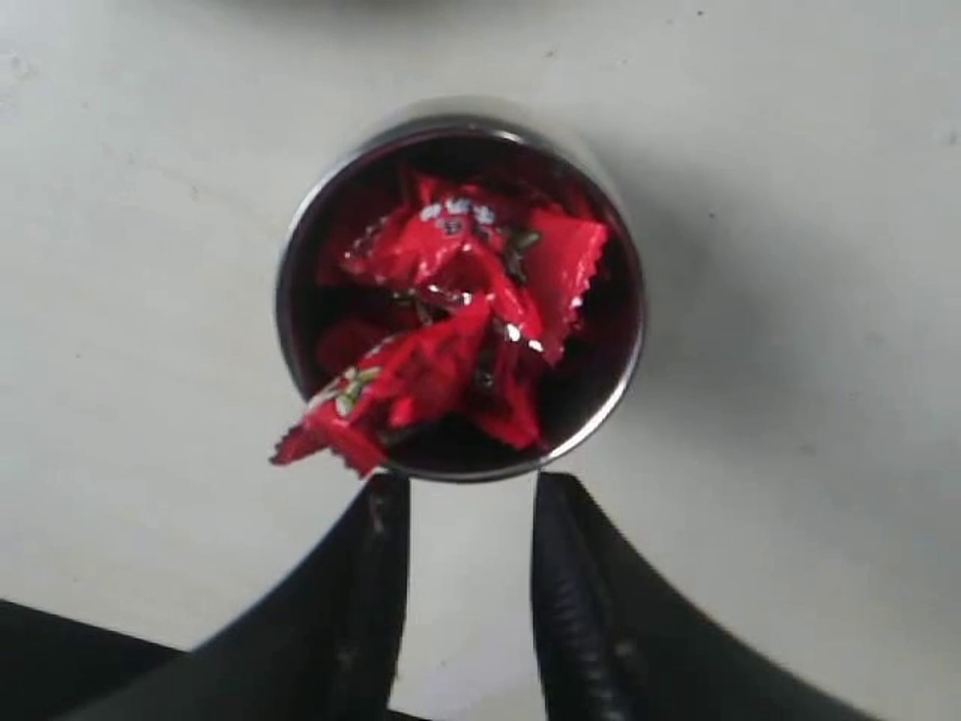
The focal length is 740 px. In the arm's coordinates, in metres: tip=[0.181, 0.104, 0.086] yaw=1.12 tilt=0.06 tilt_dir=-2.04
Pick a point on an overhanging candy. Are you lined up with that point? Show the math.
Overhanging candy: pixel (338, 428)
Spot straight below the gripper: (478, 480)
Error right in the picture: about -0.023 m
Error up in the picture: about 0.015 m
Picture right, in the arm's axes = (cos(yaw), sin(yaw)) = (cos(1.12), sin(1.12)) = (0.436, 0.900)
Picture up, in the arm's axes = (-sin(yaw), cos(yaw)) = (-0.900, 0.436)
Move = error right * picture right + error up * picture up = -0.023 * (0.436, 0.900) + 0.015 * (-0.900, 0.436) = (-0.024, -0.014) m
Target = tip + move = (0.181, 0.104) + (-0.024, -0.014) = (0.157, 0.090) m
Distance to move = sqrt((-0.024)^2 + (-0.014)^2) = 0.028 m
Lined up (within 0.02 m)? 0.028 >= 0.02, so no
